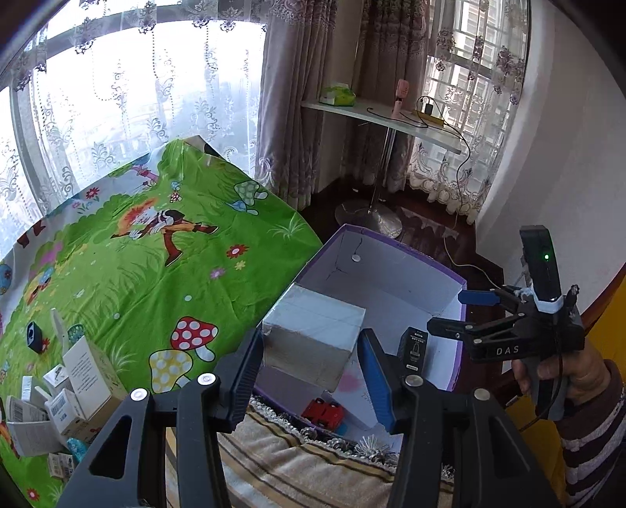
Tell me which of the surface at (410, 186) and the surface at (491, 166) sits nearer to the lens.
the surface at (491, 166)

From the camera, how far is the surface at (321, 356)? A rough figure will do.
~11 centimetres

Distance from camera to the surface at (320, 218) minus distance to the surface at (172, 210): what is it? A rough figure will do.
~100 centimetres

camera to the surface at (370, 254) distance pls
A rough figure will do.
~44 centimetres

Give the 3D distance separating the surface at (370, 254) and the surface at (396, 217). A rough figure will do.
~118 centimetres

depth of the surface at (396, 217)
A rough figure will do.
~148 centimetres

